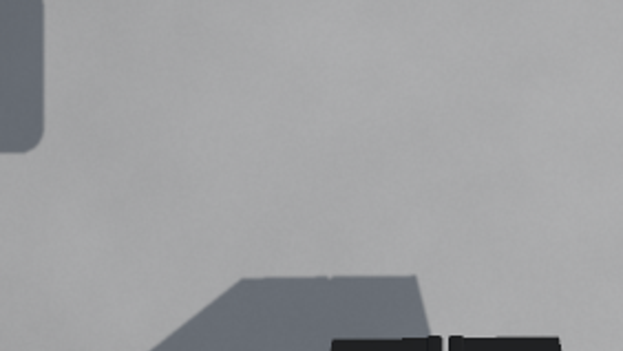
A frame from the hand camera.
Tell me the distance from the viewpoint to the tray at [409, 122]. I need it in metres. 0.180
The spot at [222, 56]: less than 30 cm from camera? yep
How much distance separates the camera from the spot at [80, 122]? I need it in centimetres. 18.9
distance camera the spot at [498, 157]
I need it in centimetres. 17.8
